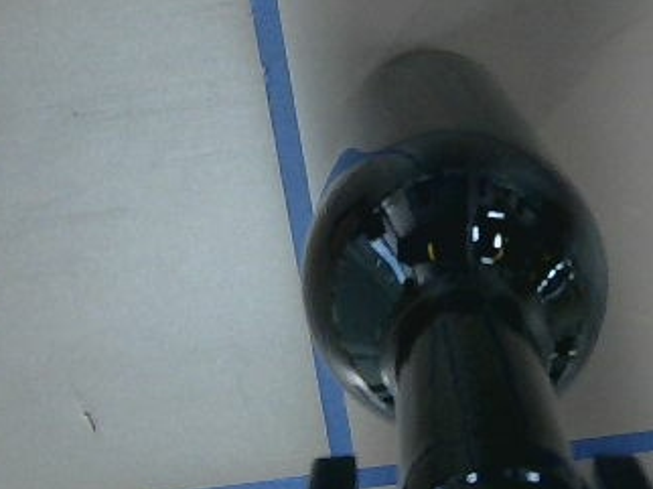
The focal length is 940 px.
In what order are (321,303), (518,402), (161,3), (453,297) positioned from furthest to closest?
(161,3) > (321,303) > (453,297) > (518,402)

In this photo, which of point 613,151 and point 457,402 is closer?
point 457,402

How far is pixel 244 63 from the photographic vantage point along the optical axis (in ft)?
1.157

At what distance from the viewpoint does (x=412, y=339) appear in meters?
0.179

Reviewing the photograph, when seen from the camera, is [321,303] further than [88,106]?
No

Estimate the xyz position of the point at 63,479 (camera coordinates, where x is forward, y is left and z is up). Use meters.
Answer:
(0.422, 0.112, -0.100)

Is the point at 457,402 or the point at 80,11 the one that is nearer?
the point at 457,402

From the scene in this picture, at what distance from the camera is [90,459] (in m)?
0.417

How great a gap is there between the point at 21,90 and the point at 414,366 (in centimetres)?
24.8

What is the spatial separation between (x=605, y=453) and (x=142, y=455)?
0.647 ft

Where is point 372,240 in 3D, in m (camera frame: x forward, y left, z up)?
(0.203, -0.010, 0.001)

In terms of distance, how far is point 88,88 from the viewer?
36.0 cm

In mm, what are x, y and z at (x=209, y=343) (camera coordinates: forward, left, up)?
(395, 47, -40)

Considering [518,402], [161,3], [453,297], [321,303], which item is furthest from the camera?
[161,3]

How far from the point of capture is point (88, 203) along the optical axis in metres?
0.377

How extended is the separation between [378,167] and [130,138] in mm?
178

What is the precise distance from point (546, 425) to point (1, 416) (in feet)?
1.060

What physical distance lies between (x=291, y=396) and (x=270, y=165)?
10.0 centimetres

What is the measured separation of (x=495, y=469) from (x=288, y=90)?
24.7 cm

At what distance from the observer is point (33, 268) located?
0.388 meters

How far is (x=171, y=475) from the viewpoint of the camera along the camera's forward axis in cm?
41.8

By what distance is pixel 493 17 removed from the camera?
0.340 m

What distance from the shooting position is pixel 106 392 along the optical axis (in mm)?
406
